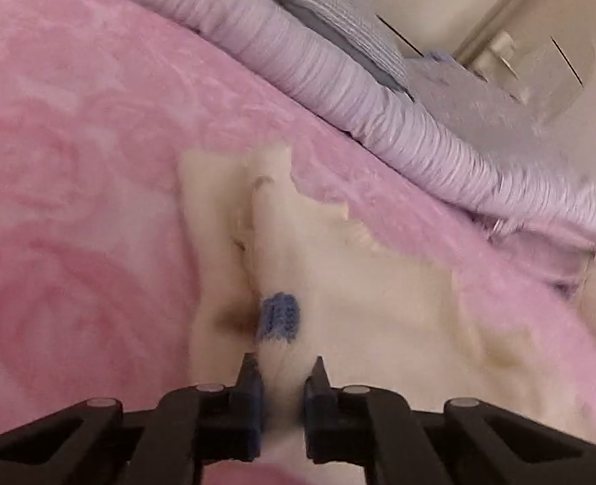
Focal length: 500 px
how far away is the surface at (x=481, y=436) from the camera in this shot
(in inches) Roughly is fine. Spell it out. Three inches
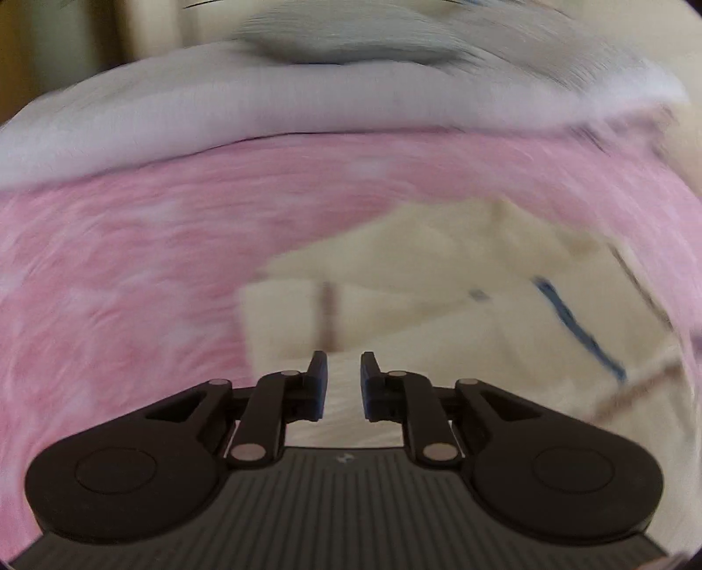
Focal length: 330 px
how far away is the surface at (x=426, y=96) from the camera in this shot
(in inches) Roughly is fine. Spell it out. Seventeen inches
